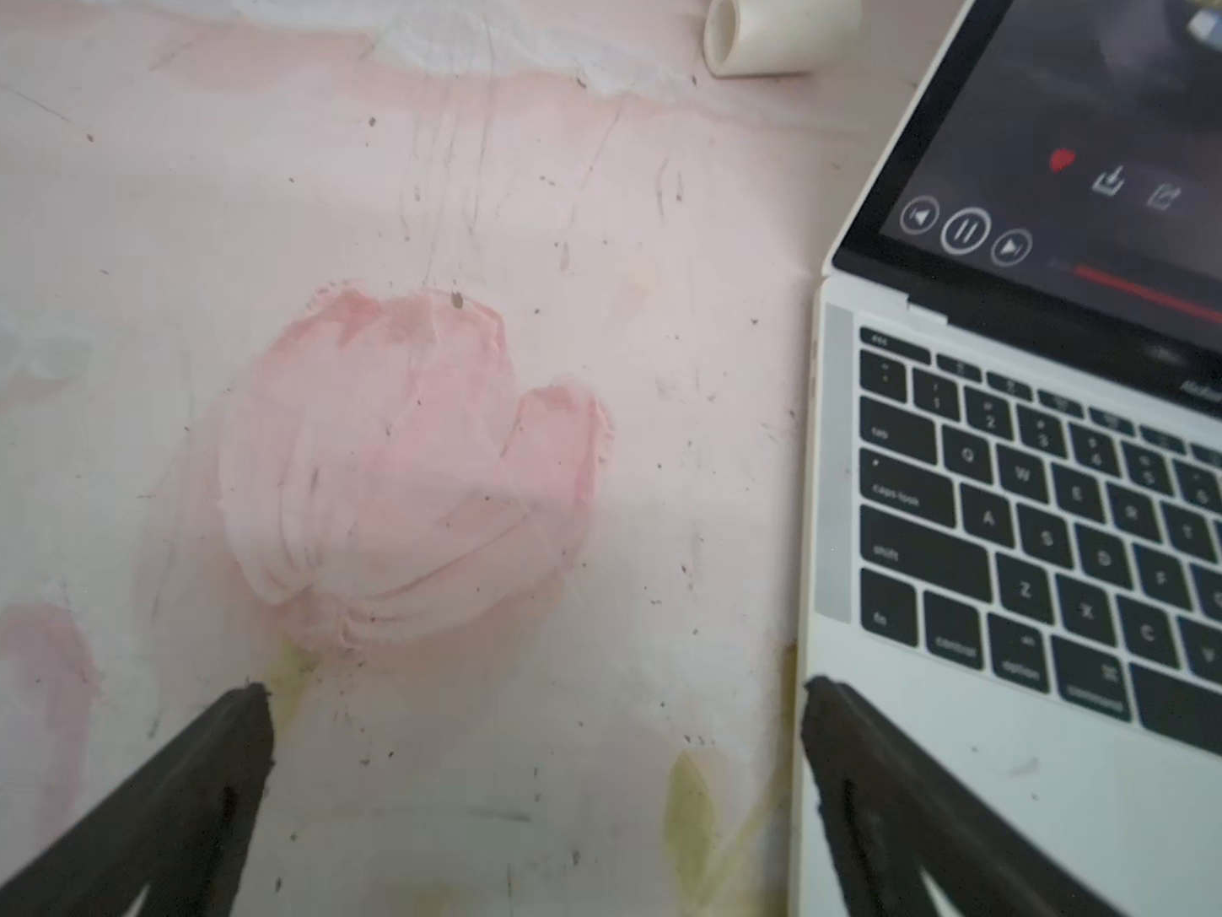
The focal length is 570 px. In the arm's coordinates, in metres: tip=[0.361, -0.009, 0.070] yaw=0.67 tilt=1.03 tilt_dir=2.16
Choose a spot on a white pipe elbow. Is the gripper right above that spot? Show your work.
White pipe elbow: at (780, 11)
Going straight down, the gripper lands at: (510, 736)
Offset right in the image ≈ 0.106 m
Offset up in the image ≈ 0.254 m
Image right, in the arm's axes = (cos(yaw), sin(yaw)) = (cos(0.67), sin(0.67)) = (0.784, 0.621)
Image up, in the arm's axes = (-sin(yaw), cos(yaw)) = (-0.621, 0.784)
Move = offset right * image right + offset up * image up = 0.106 * (0.784, 0.621) + 0.254 * (-0.621, 0.784) = (-0.075, 0.265) m
Target = tip + move = (0.361, -0.009) + (-0.075, 0.265) = (0.286, 0.256) m
Length of the move = sqrt((-0.075)^2 + 0.265^2) = 0.275 m
Lined up (within 0.02 m)? 0.275 >= 0.02, so no
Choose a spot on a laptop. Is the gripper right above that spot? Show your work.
Laptop: at (1052, 519)
Going straight down, the gripper lands at: (510, 736)
Offset right in the image ≈ 0.170 m
Offset up in the image ≈ 0.057 m
Image right, in the arm's axes = (cos(yaw), sin(yaw)) = (cos(0.67), sin(0.67)) = (0.784, 0.621)
Image up, in the arm's axes = (-sin(yaw), cos(yaw)) = (-0.621, 0.784)
Move = offset right * image right + offset up * image up = 0.170 * (0.784, 0.621) + 0.057 * (-0.621, 0.784) = (0.098, 0.150) m
Target = tip + move = (0.361, -0.009) + (0.098, 0.150) = (0.459, 0.141) m
Length of the move = sqrt(0.098^2 + 0.150^2) = 0.179 m
Lined up (within 0.02 m)? 0.179 >= 0.02, so no
